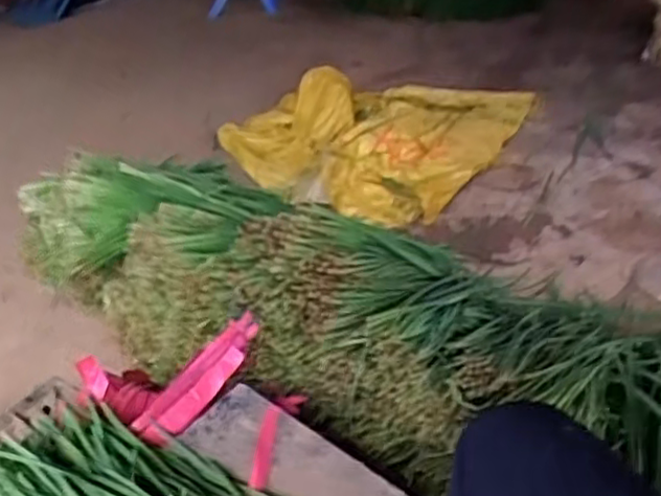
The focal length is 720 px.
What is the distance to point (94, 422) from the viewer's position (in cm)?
67.7

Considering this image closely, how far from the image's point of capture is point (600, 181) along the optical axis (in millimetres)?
1527

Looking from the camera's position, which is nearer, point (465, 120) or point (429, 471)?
point (429, 471)

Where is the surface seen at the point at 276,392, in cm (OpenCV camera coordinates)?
(-6.3, 16.9, 84.3)

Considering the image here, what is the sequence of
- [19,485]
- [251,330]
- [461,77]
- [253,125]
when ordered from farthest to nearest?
[461,77] → [253,125] → [251,330] → [19,485]

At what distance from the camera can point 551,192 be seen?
1.56m

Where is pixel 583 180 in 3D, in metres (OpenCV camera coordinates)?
(0.548, -0.146, 1.551)

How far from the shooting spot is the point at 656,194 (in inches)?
57.86

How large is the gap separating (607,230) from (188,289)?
90.2 centimetres

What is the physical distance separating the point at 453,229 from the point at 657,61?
92.1cm

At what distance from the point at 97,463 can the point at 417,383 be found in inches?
12.40

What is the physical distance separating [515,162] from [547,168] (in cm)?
8.0

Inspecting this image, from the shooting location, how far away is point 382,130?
5.588 ft

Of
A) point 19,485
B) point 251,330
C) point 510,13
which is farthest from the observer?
point 510,13

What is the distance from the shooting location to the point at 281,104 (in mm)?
2077

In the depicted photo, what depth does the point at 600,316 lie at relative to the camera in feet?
3.80

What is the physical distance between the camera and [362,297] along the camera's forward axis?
0.78 metres

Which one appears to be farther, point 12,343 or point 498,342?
point 12,343

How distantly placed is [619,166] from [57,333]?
3.916 ft

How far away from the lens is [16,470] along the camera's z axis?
1.969ft

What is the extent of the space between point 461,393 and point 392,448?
0.12 m

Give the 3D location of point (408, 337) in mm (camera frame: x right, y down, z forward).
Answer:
(81, 93, 745)

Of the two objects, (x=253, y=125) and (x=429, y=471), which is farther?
(x=253, y=125)
